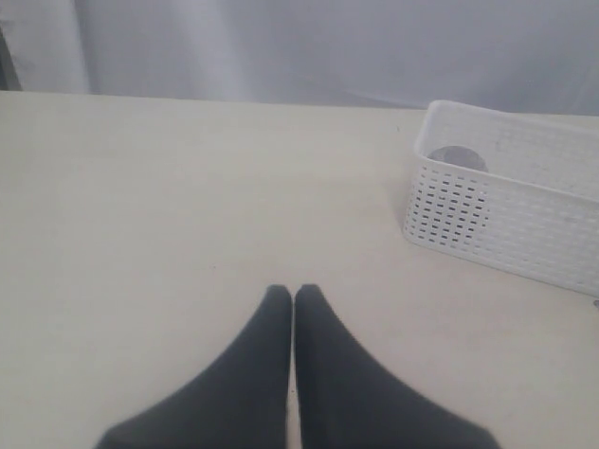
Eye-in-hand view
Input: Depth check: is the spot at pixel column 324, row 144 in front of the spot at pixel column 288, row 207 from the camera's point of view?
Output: nope
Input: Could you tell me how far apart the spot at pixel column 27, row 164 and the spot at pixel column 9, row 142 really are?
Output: 4.9 cm
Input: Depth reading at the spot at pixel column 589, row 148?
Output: 43.0 cm
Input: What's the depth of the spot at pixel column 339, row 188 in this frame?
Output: 44.6 cm
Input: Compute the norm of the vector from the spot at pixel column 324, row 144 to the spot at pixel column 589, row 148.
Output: 25.2 cm
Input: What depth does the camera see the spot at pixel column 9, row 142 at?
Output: 45.3 cm
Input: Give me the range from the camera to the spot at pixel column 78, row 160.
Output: 43.9 cm
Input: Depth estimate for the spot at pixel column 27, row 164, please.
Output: 42.6 cm
